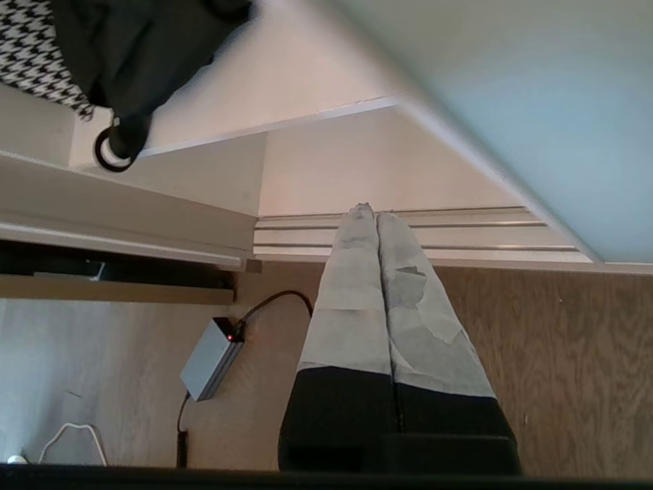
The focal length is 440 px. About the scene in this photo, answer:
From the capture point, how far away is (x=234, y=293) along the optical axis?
1252mm

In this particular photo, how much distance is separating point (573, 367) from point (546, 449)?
6.02 inches

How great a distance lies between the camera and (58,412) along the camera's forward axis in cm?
178.4

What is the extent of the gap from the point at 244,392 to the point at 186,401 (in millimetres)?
254

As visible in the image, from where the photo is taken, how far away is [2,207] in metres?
0.713

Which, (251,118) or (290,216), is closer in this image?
(251,118)

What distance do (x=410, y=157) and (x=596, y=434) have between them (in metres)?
0.599

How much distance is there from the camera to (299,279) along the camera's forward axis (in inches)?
44.30

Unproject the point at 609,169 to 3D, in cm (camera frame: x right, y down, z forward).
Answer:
(17.0, -4.5, 25.8)

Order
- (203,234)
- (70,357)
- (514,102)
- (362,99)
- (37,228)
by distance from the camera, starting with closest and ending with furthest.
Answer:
(514,102), (362,99), (37,228), (203,234), (70,357)

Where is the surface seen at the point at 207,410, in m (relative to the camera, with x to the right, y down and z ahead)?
(-0.341, 0.476, 1.259)

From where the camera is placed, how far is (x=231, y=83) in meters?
0.523

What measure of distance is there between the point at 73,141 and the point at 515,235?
2.595 feet

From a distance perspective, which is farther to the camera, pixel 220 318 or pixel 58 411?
pixel 58 411

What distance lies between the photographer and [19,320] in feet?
6.954

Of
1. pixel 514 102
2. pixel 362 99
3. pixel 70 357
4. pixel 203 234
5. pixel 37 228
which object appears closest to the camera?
pixel 514 102

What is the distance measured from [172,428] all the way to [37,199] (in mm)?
868

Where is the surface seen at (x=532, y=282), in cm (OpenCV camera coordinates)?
(38.3, 7.0, 80.3)

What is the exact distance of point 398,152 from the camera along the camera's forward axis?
923 mm

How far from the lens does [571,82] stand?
0.167m

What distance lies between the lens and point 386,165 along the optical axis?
93.5 centimetres

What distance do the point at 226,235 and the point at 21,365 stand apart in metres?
1.641

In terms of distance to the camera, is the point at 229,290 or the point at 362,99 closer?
the point at 362,99
